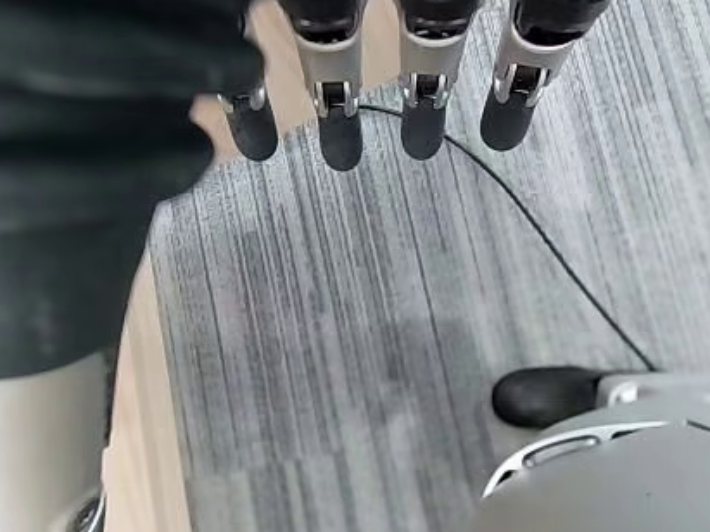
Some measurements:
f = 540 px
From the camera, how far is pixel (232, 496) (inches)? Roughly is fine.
Looking through the camera, pixel (232, 496) is about 26 inches away.

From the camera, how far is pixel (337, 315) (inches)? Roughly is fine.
Looking through the camera, pixel (337, 315) is about 26 inches away.

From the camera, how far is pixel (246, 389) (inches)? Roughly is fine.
Looking through the camera, pixel (246, 389) is about 26 inches away.

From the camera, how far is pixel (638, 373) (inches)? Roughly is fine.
Looking through the camera, pixel (638, 373) is about 23 inches away.

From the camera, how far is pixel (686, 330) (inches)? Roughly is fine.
Looking through the camera, pixel (686, 330) is about 23 inches away.

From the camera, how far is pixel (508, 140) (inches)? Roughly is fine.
Looking through the camera, pixel (508, 140) is about 8 inches away.

